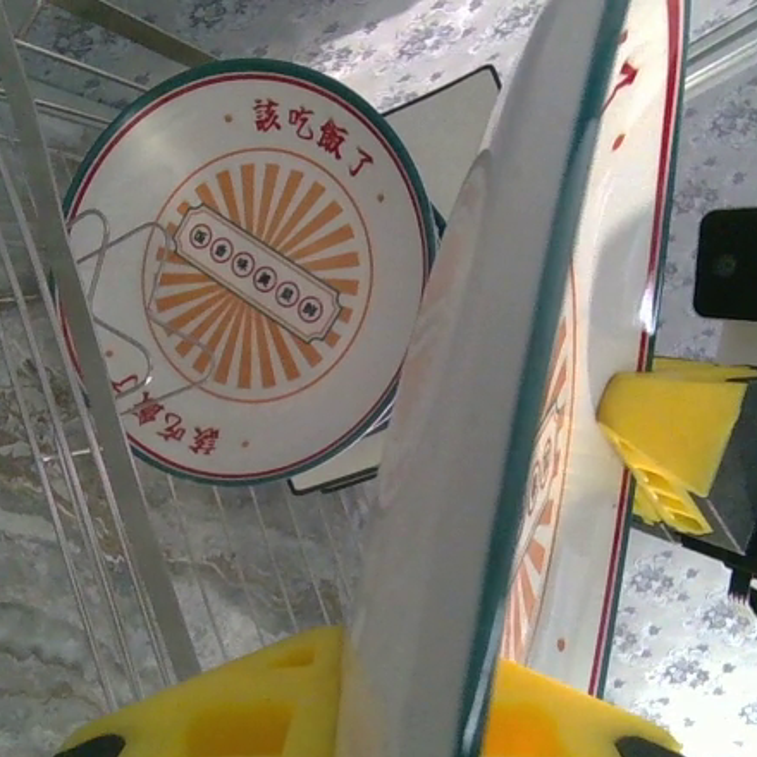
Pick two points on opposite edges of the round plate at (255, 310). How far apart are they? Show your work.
Actual span ≈ 19.4 cm
Opposite edges: (203, 68), (319, 461)
Span in the image = √((319 - 203)² + (461 - 68)²) = 410 px
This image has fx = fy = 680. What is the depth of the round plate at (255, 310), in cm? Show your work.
Depth = focal length × actual span / span in the image = 680 × 19.4 / 410 = 32.2 cm
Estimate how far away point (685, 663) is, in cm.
79.8
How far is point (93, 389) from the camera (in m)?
0.245
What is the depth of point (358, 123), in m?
0.305
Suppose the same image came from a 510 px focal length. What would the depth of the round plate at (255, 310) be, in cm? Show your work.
Depth = focal length × actual span / span in the image = 510 × 19.4 / 410 = 24.1 cm
